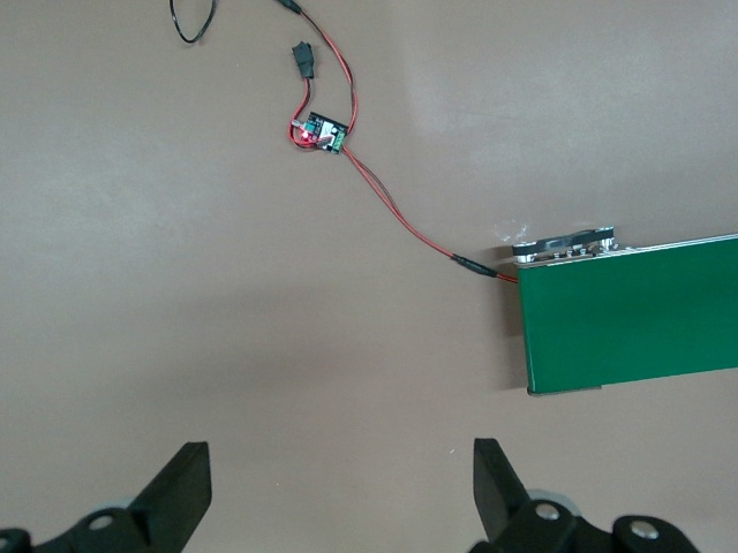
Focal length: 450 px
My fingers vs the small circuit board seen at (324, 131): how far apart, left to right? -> 4.7 centimeters to the left.
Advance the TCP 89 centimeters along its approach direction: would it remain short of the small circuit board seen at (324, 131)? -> No.
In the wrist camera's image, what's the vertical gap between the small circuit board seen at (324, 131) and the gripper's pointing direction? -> 20.7 centimeters up.
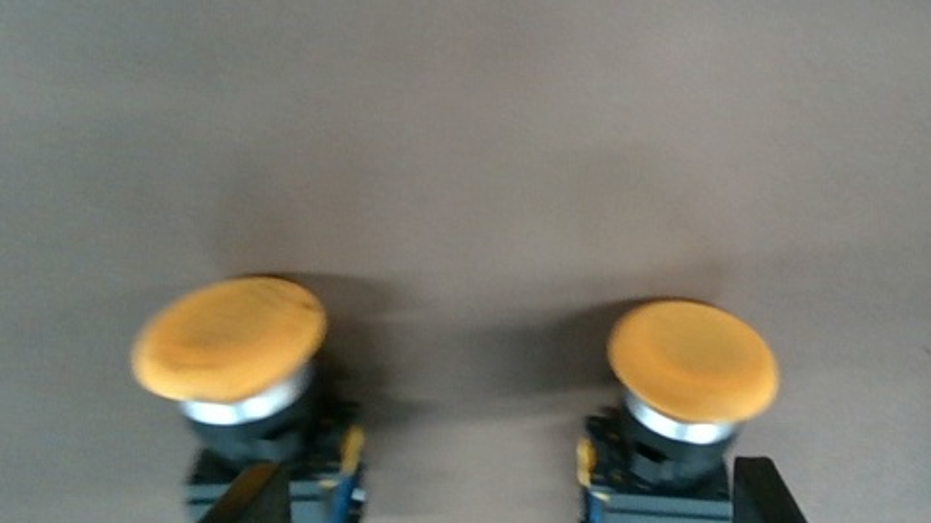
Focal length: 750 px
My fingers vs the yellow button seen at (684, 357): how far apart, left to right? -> 3.8 centimeters to the right.
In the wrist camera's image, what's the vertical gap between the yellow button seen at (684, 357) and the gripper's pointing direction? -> 2.3 centimeters up.
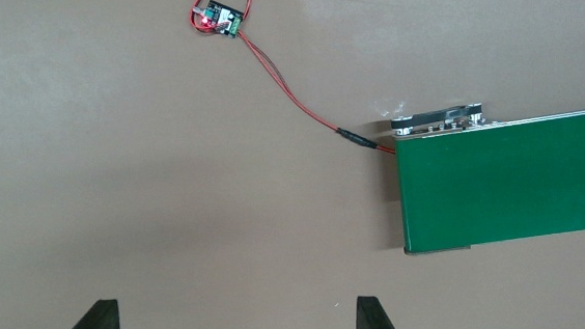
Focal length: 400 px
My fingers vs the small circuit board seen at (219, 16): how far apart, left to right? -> 5.1 centimeters to the left.
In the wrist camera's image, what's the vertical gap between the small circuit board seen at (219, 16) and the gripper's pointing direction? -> 21.3 centimeters up.
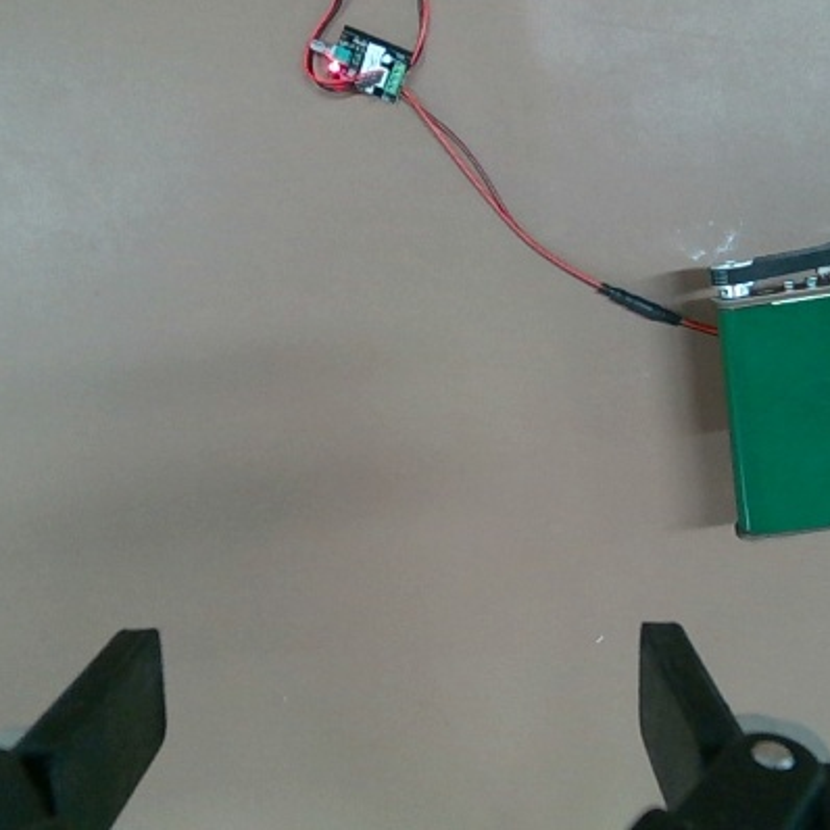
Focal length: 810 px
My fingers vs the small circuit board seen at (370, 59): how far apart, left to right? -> 4.7 centimeters to the left.
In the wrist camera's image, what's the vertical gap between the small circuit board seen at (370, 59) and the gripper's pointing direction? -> 21.2 centimeters up.
